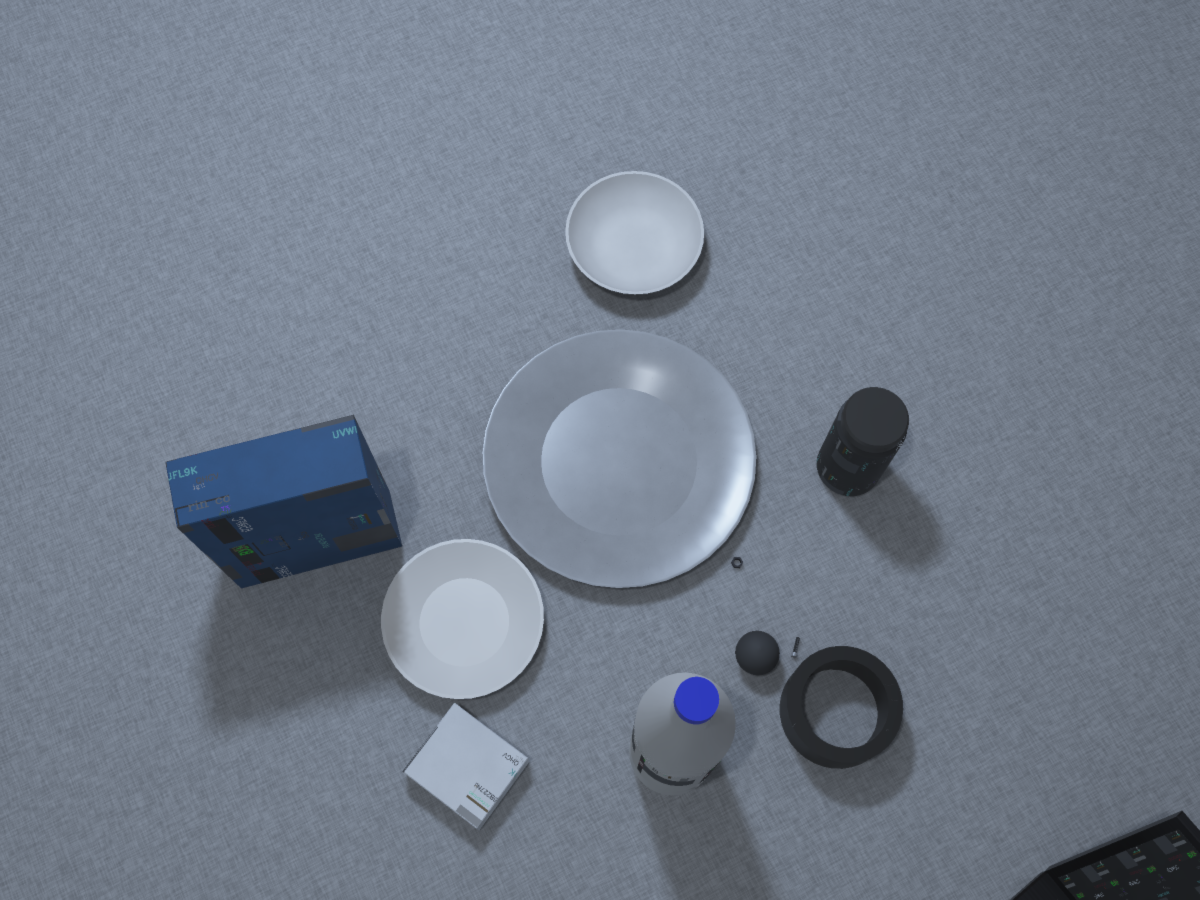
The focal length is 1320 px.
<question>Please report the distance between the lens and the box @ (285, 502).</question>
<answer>1.05 m.</answer>
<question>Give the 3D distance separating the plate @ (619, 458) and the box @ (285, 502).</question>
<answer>0.35 m.</answer>
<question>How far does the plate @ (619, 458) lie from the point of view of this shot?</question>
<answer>1.27 m.</answer>
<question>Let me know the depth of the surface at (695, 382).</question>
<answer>1.28 m.</answer>
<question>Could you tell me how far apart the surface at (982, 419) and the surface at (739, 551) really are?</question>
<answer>0.28 m.</answer>
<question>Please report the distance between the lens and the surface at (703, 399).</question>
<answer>1.28 m.</answer>
